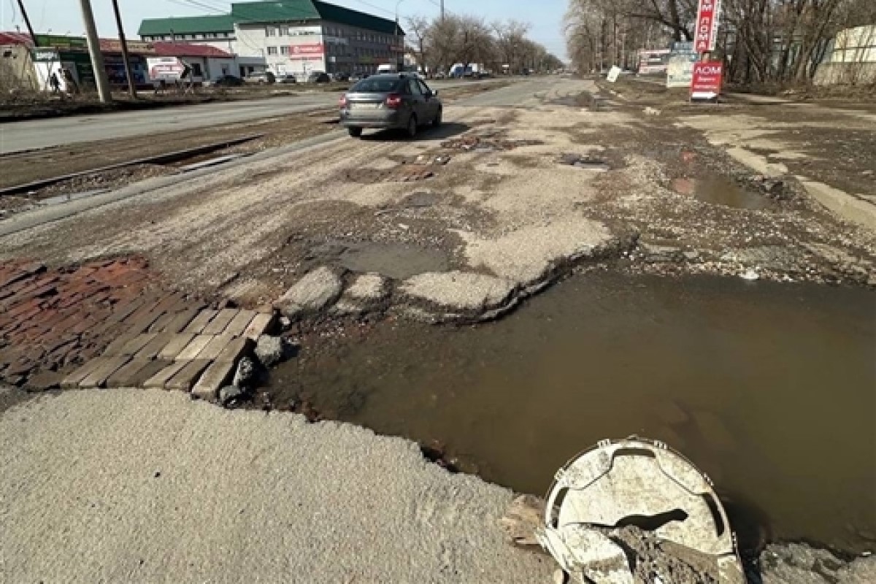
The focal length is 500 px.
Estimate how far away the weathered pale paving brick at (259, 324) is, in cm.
364.5
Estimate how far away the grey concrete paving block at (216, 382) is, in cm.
304.7
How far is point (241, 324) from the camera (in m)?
3.699
